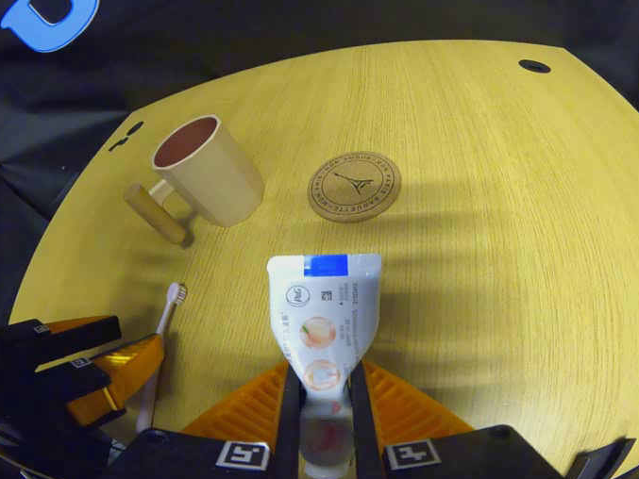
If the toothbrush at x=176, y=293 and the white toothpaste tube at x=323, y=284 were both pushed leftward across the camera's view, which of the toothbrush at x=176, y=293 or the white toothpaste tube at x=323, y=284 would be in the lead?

The toothbrush

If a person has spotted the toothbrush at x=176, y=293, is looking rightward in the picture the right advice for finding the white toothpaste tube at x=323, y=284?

Yes

